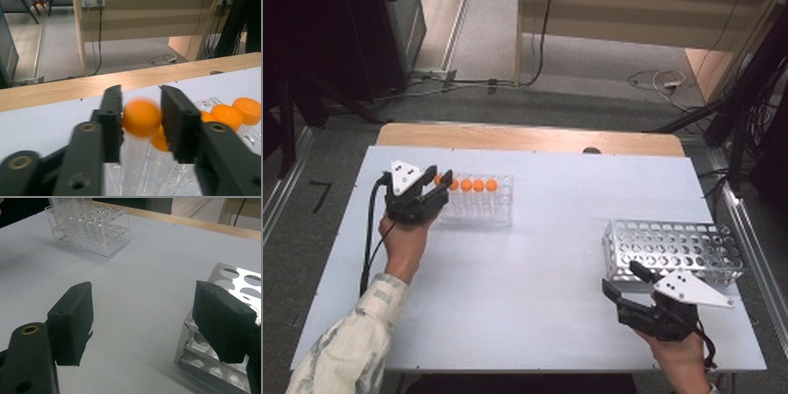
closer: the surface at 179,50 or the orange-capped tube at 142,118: orange-capped tube at 142,118
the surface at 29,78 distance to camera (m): 1.53
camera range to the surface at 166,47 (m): 2.30
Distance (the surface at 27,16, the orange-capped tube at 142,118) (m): 3.81
